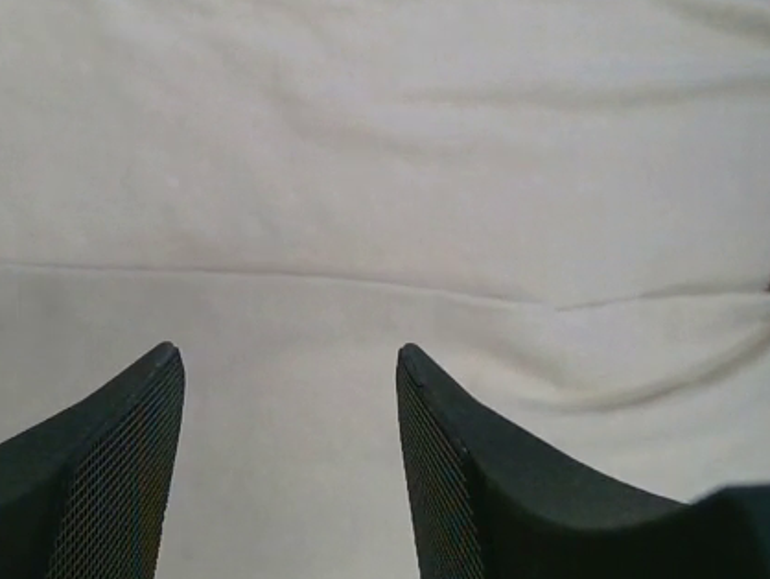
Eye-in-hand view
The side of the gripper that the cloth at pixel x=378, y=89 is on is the right.
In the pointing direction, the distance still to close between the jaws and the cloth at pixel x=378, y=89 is 0.169 m.
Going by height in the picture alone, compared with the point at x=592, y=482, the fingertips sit higher.
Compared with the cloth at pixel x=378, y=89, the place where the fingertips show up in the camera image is lower.
